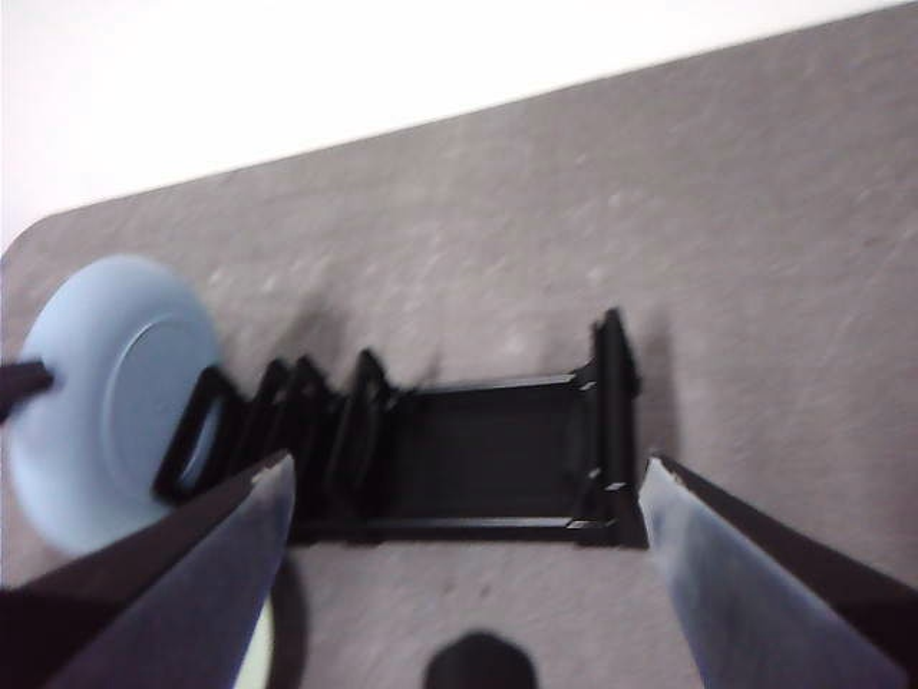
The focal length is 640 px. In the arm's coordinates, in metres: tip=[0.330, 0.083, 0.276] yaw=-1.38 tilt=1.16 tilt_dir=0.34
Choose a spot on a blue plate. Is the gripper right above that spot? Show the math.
Blue plate: pixel (125, 338)
Spot straight below the gripper: below the image
Error right in the image ≈ -0.245 m
Error up in the image ≈ 0.195 m
Image right, in the arm's axes = (cos(yaw), sin(yaw)) = (cos(-1.38), sin(-1.38)) = (0.190, -0.982)
Image up, in the arm's axes = (-sin(yaw), cos(yaw)) = (0.982, 0.190)
Move = error right × image right + error up × image up = -0.245 × (0.190, -0.982) + 0.195 × (0.982, 0.190) = (0.145, 0.278) m
New position = tip + move = (0.330, 0.083) + (0.145, 0.278) = (0.475, 0.361) m
Length of the move = √(0.145² + 0.278²) = 0.314 m
Lined up (within 0.02 m)? 0.314 ≥ 0.02, so no
